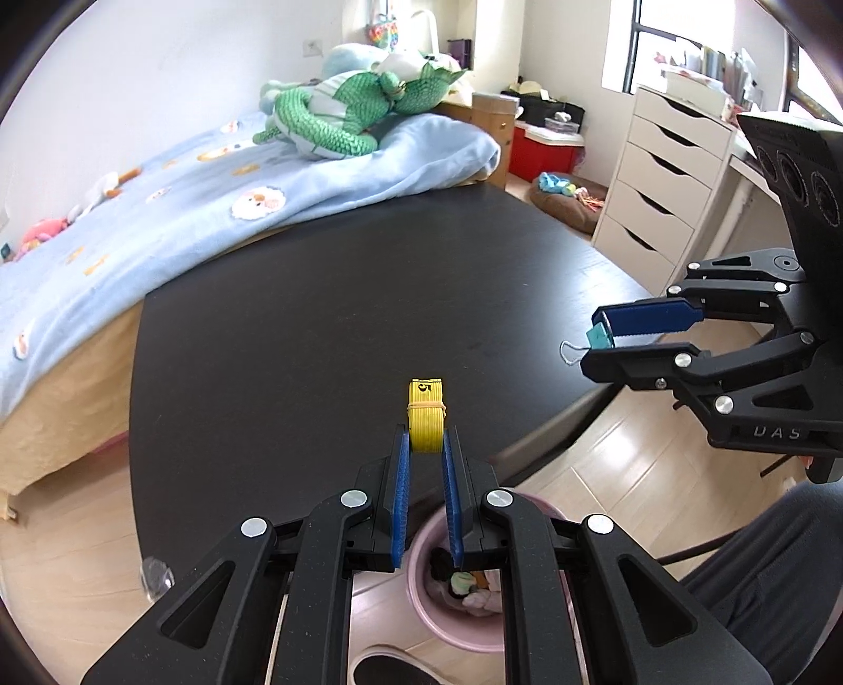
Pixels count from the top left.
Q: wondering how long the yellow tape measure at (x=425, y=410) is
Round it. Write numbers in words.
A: three centimetres
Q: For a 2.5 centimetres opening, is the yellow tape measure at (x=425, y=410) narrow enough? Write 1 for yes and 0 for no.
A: 1
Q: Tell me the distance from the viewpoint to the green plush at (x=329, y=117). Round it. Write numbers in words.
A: forty-three centimetres
